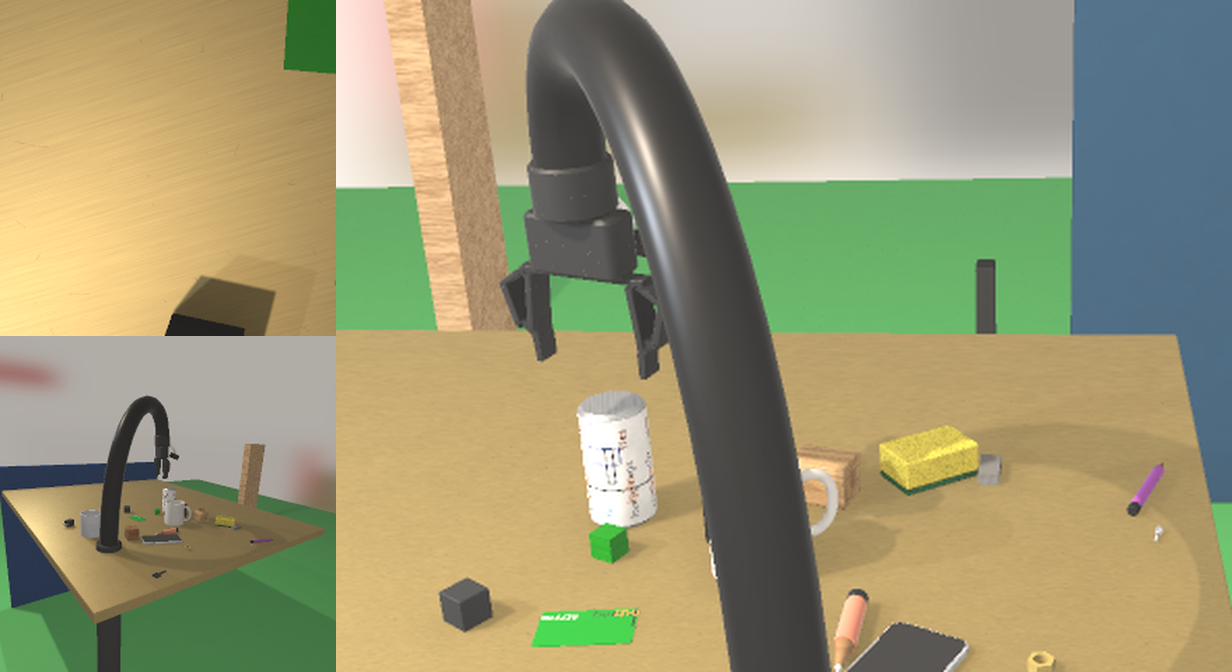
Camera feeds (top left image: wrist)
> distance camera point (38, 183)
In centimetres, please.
Roughly 32.3 centimetres
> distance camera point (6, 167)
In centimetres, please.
Roughly 32.3 centimetres
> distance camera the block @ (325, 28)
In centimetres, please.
Roughly 24.9 centimetres
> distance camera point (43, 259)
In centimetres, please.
Roughly 33.8 centimetres
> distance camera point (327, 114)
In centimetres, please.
Roughly 28.7 centimetres
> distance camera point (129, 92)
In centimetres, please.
Roughly 30.0 centimetres
